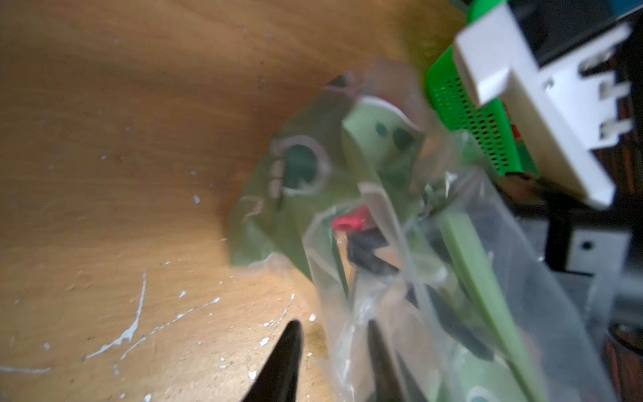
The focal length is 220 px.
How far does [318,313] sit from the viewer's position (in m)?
0.23

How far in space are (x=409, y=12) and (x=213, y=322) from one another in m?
0.47

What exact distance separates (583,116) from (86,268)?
279 mm

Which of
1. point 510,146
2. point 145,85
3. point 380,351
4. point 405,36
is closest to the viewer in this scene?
point 380,351

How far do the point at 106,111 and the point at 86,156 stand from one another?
34mm

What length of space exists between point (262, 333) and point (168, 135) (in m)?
0.18

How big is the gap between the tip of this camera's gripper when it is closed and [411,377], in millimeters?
41

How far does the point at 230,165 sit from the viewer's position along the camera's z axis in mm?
205

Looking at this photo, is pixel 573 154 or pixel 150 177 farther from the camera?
pixel 150 177

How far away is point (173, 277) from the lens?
17.6 cm

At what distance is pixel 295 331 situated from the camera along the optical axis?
8.5 centimetres

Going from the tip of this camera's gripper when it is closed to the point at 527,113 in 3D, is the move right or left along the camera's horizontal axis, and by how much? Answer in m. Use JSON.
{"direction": "right", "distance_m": 0.082}

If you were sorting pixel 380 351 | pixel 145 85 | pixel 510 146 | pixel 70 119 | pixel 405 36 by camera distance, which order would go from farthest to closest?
pixel 405 36
pixel 510 146
pixel 145 85
pixel 70 119
pixel 380 351

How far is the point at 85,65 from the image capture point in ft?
0.54

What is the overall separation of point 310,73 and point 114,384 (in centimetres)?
30.3

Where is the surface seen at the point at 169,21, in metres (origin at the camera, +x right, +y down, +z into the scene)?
(-0.136, -0.146, 0.192)

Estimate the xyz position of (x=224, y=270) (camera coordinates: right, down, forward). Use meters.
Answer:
(-0.090, 0.055, 0.194)

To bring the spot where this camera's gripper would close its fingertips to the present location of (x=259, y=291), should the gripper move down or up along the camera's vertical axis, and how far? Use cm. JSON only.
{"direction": "down", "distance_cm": 2.6}

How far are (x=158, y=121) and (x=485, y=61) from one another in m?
0.22

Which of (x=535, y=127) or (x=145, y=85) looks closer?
(x=535, y=127)

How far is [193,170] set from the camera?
19.0 centimetres

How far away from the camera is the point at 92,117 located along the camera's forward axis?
0.16m

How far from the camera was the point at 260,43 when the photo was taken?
0.756 feet

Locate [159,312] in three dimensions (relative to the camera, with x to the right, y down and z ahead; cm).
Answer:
(-12.8, 7.7, 17.0)

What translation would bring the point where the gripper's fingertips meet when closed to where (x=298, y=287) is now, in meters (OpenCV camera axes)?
(-0.031, 0.029, 0.131)

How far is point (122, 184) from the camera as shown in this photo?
0.17 m

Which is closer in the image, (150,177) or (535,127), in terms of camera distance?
(535,127)
